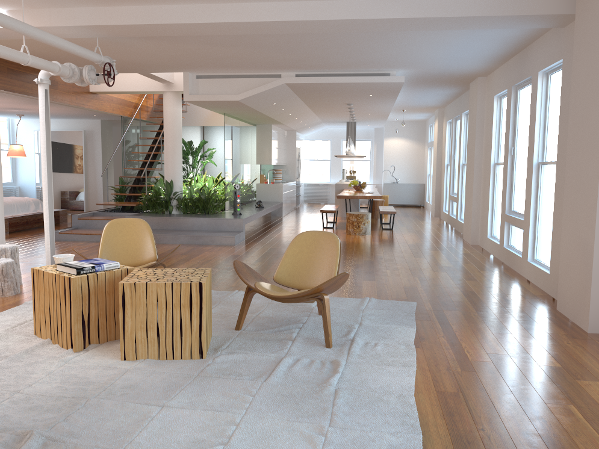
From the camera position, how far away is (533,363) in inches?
138

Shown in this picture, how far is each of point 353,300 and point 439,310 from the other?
2.65 feet

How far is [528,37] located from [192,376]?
5.12 m

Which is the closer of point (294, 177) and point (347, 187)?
point (347, 187)

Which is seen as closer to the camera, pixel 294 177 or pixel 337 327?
pixel 337 327

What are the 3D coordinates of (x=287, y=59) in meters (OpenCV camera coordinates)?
(-0.16, -2.24, 7.24)

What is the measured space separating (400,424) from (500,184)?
19.3 feet

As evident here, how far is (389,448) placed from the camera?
2429 millimetres

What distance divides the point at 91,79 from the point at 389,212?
637 centimetres

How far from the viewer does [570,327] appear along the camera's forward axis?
4.31 m

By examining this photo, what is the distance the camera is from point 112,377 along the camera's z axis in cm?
319

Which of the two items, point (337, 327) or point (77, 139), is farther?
point (77, 139)

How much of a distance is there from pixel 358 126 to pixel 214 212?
7982 millimetres

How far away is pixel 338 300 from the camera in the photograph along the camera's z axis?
510 centimetres

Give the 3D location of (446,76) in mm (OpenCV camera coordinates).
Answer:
(2355, -2360, 8528)

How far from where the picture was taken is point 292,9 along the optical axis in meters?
4.99

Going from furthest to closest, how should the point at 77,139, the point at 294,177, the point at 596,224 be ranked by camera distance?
the point at 294,177 → the point at 77,139 → the point at 596,224

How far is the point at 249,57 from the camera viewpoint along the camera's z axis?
23.4 ft

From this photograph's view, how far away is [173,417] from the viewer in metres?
2.70

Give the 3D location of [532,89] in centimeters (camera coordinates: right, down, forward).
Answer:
(267, -155, 612)

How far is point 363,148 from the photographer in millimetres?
18052

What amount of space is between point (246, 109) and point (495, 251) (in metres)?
4.87

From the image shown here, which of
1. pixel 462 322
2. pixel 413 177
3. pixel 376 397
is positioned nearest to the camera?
pixel 376 397
